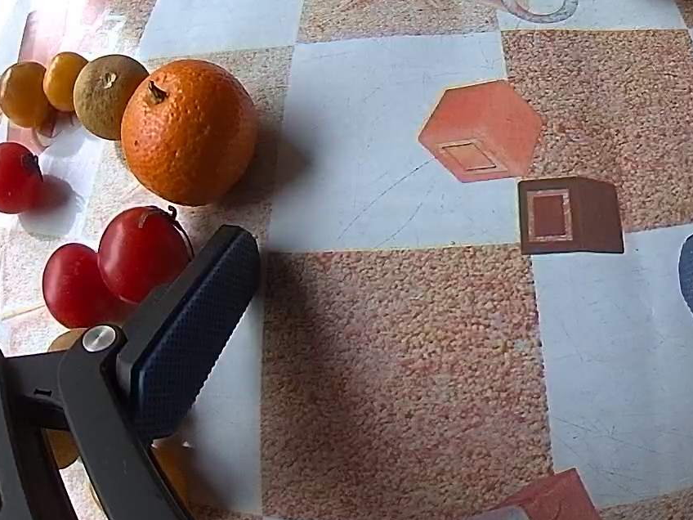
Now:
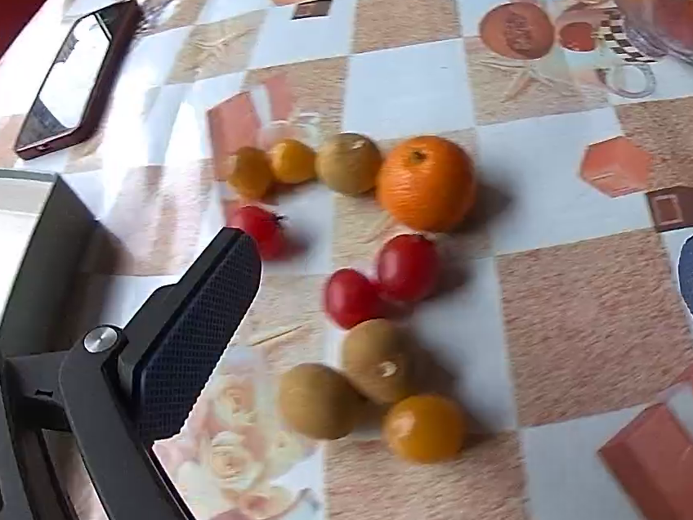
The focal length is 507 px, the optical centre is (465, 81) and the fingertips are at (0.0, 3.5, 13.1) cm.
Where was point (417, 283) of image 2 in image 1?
[145, 280]
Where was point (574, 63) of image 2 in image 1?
out of view
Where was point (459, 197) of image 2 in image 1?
[212, 158]
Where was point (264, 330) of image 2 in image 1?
[13, 302]
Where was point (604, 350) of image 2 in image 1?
[399, 436]
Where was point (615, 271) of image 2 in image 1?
[441, 310]
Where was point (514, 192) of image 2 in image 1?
[319, 152]
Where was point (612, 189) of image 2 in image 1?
[466, 168]
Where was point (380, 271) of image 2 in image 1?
[101, 256]
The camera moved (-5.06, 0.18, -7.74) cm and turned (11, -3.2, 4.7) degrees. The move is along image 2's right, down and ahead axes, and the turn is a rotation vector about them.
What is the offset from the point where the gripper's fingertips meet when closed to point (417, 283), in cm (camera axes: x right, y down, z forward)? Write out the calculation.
In image 1: (145, 280)
Lens distortion: too large to triangulate
Depth ≈ 16.3 cm
Right of the camera ≈ -1.7 cm
Down from the camera ≈ 6.9 cm
From the fingertips = (right, down, depth) - fingertips = (-1.7, 6.9, 16.3) - (0.0, 3.5, 13.1) = (-1.7, 3.4, 3.2) cm
Would the fingertips close on that exact spot? no
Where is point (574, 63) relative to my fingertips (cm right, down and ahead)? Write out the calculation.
In image 1: out of view, so can't triangulate
Depth ≈ 26.2 cm
Right of the camera = (x - centre x) × depth / focal length = (574 - 465) × 26.2 / 507 = 5.6 cm
Down from the camera = (y - centre y) × depth / focal length = (63 - 81) × 26.2 / 507 = -0.9 cm
From the fingertips = (right, down, depth) - fingertips = (5.6, -0.9, 26.2) - (0.0, 3.5, 13.1) = (5.6, -4.4, 13.1) cm
Would the fingertips close on that exact spot? no
